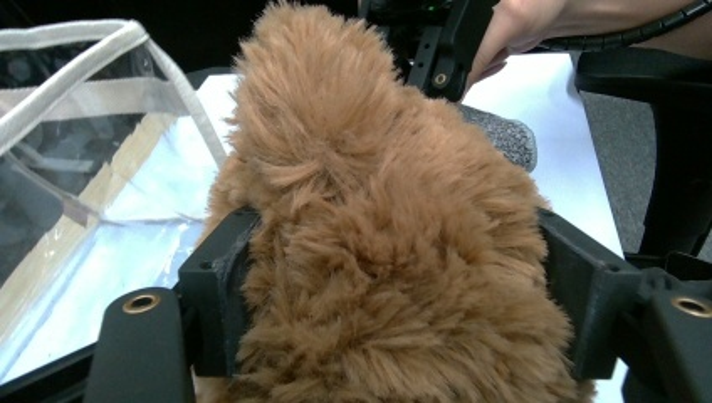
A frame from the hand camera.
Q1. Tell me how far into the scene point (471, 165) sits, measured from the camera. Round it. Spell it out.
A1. eight centimetres

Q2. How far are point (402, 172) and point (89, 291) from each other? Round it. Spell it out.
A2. thirty-eight centimetres

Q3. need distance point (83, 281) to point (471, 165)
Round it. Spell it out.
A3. forty centimetres

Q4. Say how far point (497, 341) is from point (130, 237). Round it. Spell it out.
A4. forty centimetres

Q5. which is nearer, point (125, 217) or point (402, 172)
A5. point (402, 172)

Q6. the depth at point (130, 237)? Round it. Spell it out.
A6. thirty-seven centimetres

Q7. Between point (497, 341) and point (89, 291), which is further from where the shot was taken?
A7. point (89, 291)

